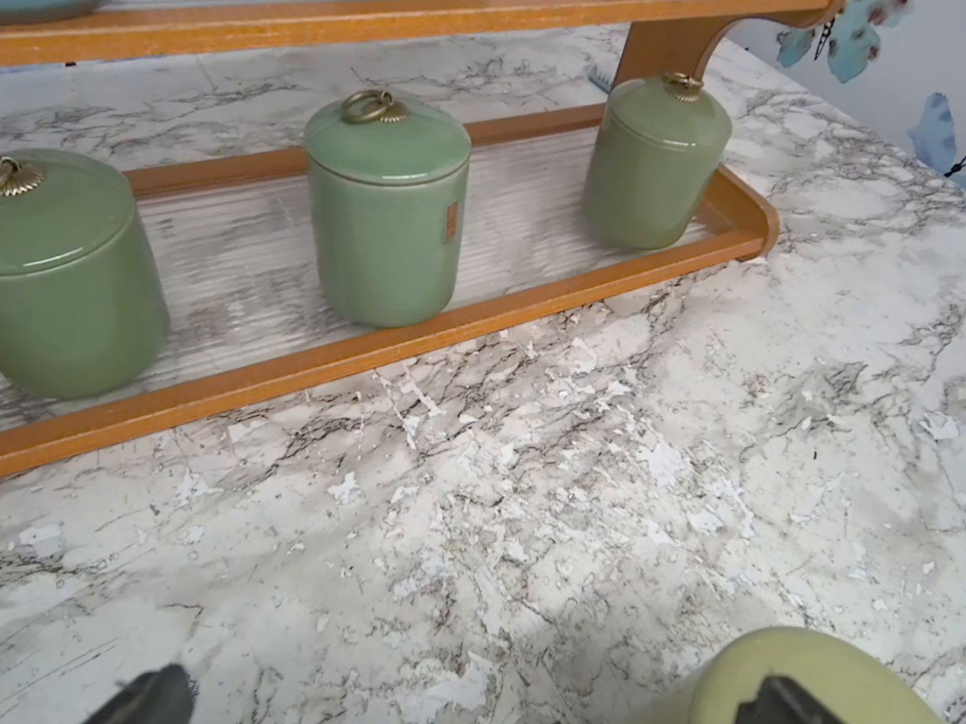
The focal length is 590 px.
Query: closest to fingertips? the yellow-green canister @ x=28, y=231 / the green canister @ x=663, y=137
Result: the yellow-green canister
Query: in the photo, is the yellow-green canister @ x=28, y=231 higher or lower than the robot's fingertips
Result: higher
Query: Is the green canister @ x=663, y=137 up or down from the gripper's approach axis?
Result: up
